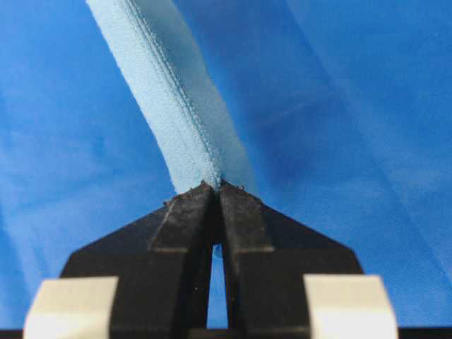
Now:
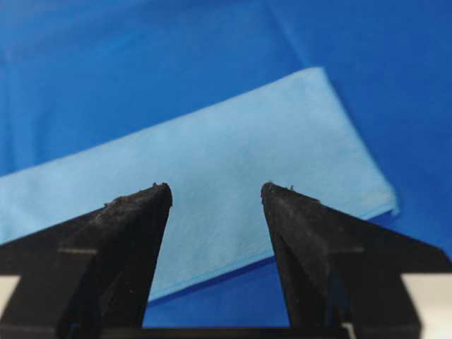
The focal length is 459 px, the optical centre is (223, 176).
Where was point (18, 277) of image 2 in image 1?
on the gripper
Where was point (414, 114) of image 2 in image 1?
[364, 11]
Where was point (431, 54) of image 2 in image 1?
out of view
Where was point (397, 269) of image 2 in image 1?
on the gripper
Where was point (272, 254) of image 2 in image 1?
[231, 180]
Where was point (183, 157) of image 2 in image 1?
[127, 82]
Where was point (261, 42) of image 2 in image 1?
out of view
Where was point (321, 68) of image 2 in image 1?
out of view
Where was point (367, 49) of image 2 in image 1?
out of view
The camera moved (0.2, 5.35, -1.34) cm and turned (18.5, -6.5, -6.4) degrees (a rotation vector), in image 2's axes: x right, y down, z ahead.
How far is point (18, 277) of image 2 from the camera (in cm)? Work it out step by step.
Same point in image 1: it moves with the camera, so can't triangulate
Depth: about 7.6 cm
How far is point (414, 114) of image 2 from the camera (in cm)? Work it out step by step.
Same point in image 1: (364, 11)
Lens distortion: small
With the camera's turn undone = (364, 11) rotated by (-18.5, 6.5, 6.4) degrees = (423, 181)
Disparity in y = 181 - 114 = 67 px
Pixels from centre = 181 - 176 = 5 px
Depth = (focal length * move down - pixels from centre * move ahead) / disparity = (459 * 5.35 - 5 * (-1.34)) / 67 = (2455.65 - (-6.7)) / 67 = 2462.35 / 67 = 36.8 cm
